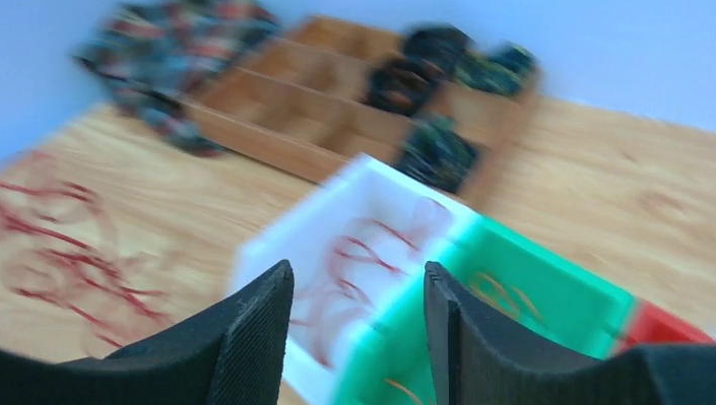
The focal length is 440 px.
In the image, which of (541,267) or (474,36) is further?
(474,36)

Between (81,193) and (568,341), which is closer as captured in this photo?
(568,341)

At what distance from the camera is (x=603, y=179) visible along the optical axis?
45.8cm

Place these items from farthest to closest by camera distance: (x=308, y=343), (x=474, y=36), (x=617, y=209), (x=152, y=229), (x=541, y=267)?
1. (x=474, y=36)
2. (x=152, y=229)
3. (x=617, y=209)
4. (x=308, y=343)
5. (x=541, y=267)

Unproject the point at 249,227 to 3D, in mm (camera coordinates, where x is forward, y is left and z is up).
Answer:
(462, 113, -27)

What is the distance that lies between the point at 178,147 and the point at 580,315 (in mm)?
498

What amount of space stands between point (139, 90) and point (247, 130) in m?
0.230

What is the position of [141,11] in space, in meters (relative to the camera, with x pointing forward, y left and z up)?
(0.712, 0.342, 0.302)

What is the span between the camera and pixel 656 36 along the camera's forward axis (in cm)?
46.4

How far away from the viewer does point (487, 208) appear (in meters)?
0.446

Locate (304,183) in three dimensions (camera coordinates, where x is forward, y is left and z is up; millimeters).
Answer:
(501, 60, 21)

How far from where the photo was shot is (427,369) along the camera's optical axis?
1.091 ft

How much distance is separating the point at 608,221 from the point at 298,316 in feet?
1.025

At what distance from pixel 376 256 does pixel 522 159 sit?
0.212m

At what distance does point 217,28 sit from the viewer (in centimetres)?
66.4

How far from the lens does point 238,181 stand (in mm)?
516

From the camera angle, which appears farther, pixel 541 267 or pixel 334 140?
pixel 334 140

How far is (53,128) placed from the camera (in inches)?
25.91

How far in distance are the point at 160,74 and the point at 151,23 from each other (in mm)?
142

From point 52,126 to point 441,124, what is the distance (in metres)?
0.578

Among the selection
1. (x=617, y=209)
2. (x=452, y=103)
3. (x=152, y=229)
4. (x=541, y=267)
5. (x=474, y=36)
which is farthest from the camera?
(x=474, y=36)

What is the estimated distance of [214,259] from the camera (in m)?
0.437

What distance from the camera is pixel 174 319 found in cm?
39.2
